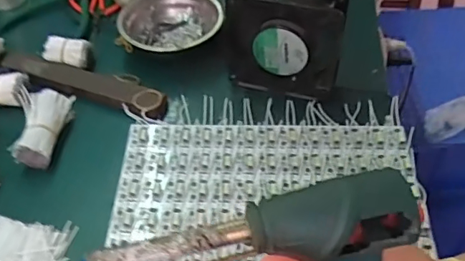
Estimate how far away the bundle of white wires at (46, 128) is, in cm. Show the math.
Endpoints: (55, 90), (27, 166)
Actual size ≈ 8.4 cm
Size in the image = √((55 - 27)² + (166 - 90)²) = 81 px
Focal length ≈ 500 px
Depth = focal length · actual size / size in the image = 500 · 8.4 / 81 = 51.9 cm
